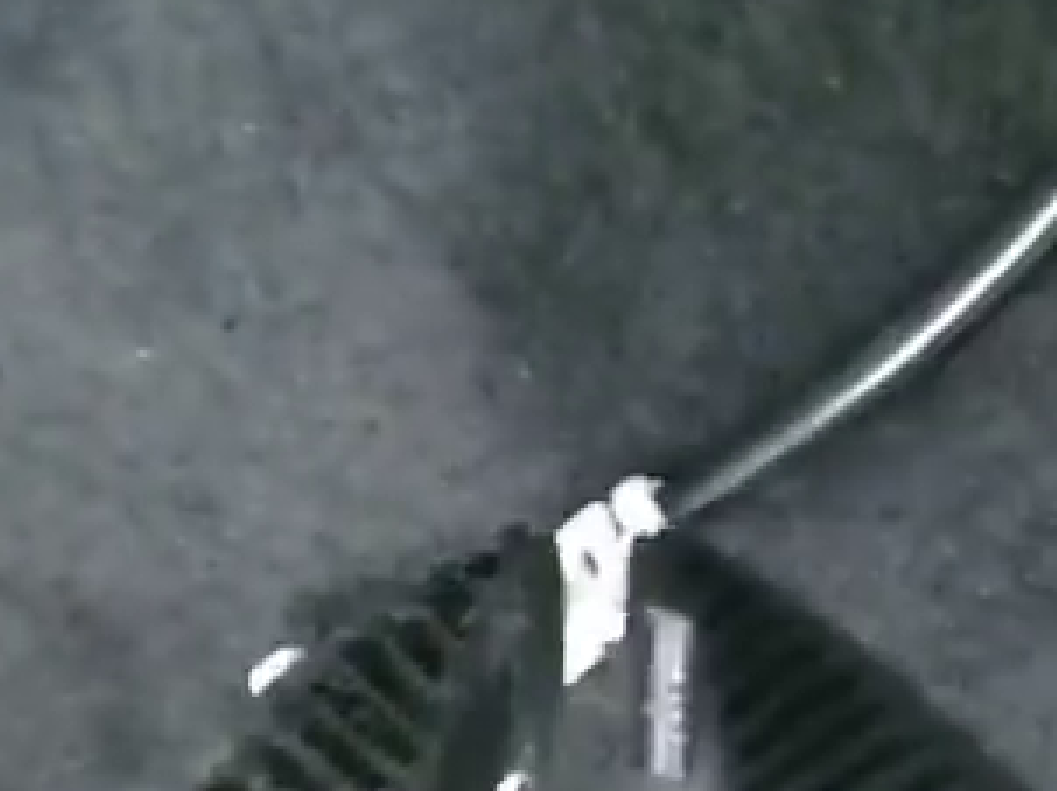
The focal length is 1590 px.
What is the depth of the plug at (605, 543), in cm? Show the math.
Real span ≈ 1.5 cm
Opposite edges: (563, 656), (628, 482)
Apparent span = √((628 − 563)² + (656 − 482)²) = 186 px
Distance from the camera = focal length × real span / apparent span = 1590 × 1.5 / 186 = 12.8 cm
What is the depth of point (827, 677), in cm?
11.1
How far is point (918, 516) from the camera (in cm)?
12.7
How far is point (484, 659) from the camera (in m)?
0.113
